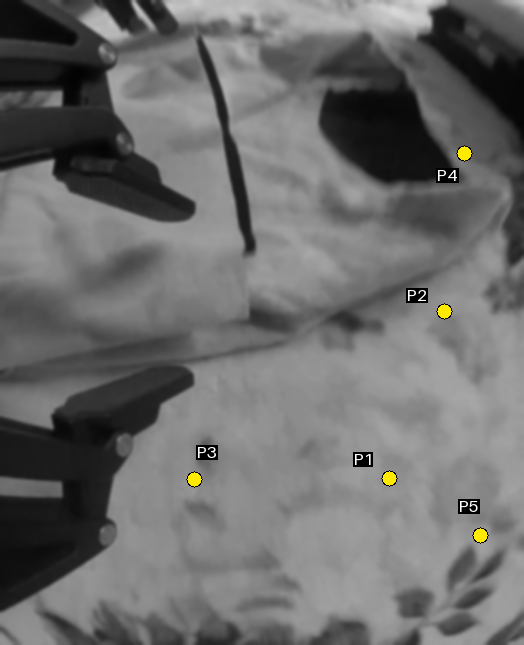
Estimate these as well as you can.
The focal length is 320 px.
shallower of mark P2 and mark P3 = mark P3
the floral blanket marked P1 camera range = 0.131 m
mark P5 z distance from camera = 0.116 m
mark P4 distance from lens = 0.205 m
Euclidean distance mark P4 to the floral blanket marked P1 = 0.254 m
